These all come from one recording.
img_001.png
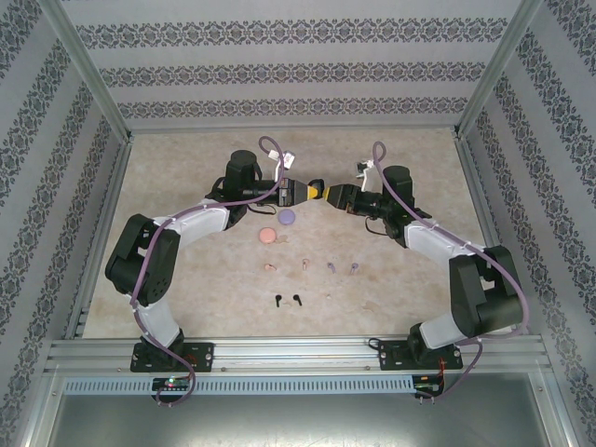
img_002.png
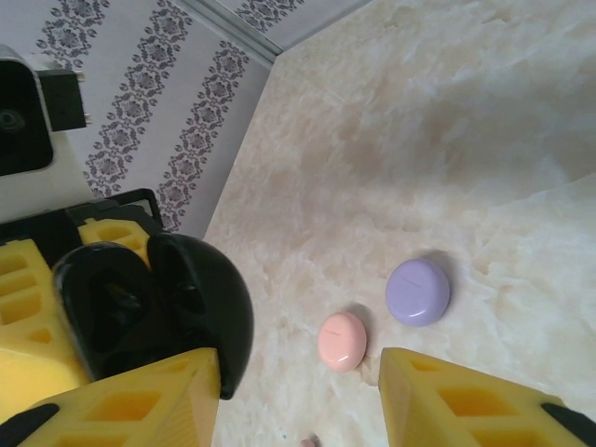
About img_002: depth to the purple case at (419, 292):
10 inches.
